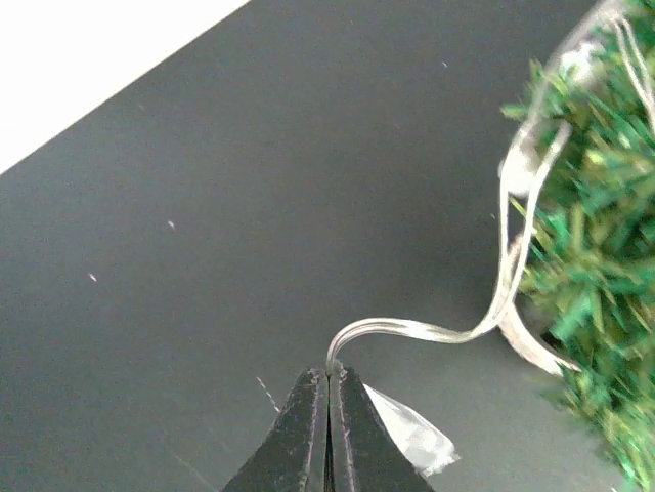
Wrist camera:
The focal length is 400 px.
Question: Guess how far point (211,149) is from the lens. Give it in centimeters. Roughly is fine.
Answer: The depth is 40 centimeters.

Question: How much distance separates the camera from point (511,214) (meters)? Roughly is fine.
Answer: 0.33 meters, roughly.

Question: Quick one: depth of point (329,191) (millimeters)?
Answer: 365 millimeters, roughly.

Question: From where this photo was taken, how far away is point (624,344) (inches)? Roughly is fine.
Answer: 5 inches, roughly.

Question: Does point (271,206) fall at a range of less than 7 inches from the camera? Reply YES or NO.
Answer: NO

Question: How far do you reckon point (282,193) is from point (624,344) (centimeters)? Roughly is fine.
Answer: Roughly 29 centimeters in a straight line.

